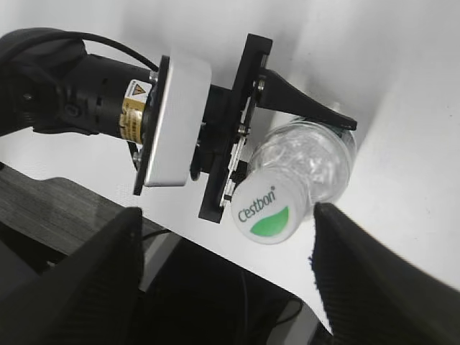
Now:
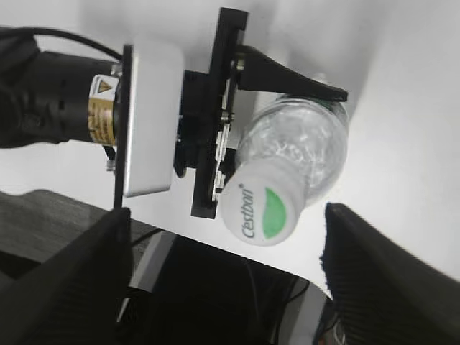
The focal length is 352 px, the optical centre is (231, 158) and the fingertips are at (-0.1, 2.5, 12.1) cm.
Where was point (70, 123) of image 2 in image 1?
[104, 118]
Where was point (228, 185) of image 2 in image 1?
[238, 188]
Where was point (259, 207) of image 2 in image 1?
[264, 208]
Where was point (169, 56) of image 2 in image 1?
[200, 70]
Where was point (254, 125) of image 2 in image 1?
[268, 140]
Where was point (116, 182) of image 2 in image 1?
[139, 173]
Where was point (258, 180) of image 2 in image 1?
[266, 186]
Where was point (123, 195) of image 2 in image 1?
[143, 185]
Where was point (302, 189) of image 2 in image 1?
[305, 199]
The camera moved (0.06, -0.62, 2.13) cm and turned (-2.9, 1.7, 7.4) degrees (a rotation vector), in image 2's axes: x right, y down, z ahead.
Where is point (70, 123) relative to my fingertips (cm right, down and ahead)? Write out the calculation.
Same point in image 1: (104, 118)
Lens distortion: small, but the point shifts too little to triangulate reliably
Depth by eye ≈ 22.6 cm
Right of the camera = (x - centre x) · depth / focal length = (70 - 231) · 22.6 / 352 = -10.3 cm
Down from the camera = (y - centre y) · depth / focal length = (123 - 158) · 22.6 / 352 = -2.2 cm
From the fingertips = (right, down, depth) - fingertips = (-10.3, -2.2, 22.6) - (-0.1, 2.5, 12.1) = (-10.2, -4.7, 10.5) cm
Would closing now pinch that exact spot? no
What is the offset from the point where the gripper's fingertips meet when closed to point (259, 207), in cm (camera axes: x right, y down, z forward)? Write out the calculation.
Same point in image 1: (264, 208)
Lens distortion: small
With the camera's turn undone = (264, 208) rotated by (2.9, -1.7, -7.4) degrees = (258, 186)
Disparity in y = 186 - 207 = -21 px
Pixels from centre = 186 - 158 = 28 px
Depth = (focal length · move down - pixels from centre · move ahead) / disparity = (352 · (-0.62) - 28 · 2.13) / (-21) = (-218.24 - 59.64) / (-21) = -277.88 / (-21) = 13.2 cm
Right of the camera = (x - centre x) · depth / focal length = (259 - 231) · 13.2 / 352 = 1.0 cm
Down from the camera = (y - centre y) · depth / focal length = (207 - 158) · 13.2 / 352 = 1.8 cm
From the fingertips = (right, down, depth) - fingertips = (1.0, 1.8, 13.2) - (-0.1, 2.5, 12.1) = (1.1, -0.7, 1.1) cm
Would closing now pinch that exact spot? maybe
